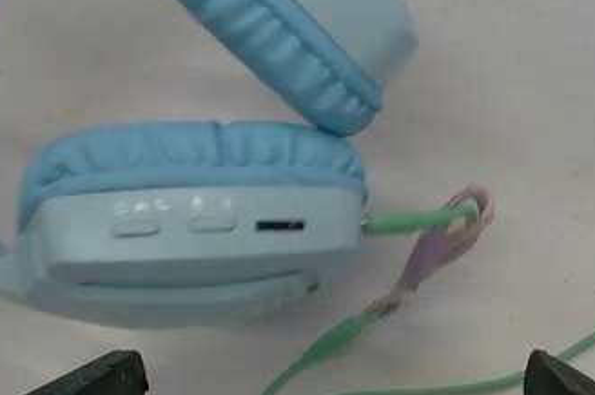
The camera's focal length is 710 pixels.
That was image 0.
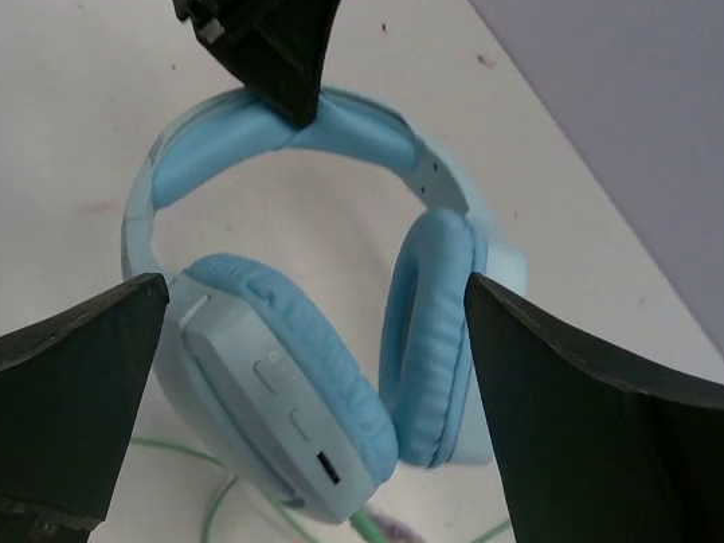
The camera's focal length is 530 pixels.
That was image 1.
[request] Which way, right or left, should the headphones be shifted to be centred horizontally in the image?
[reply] Right.
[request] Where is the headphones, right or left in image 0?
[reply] Left.
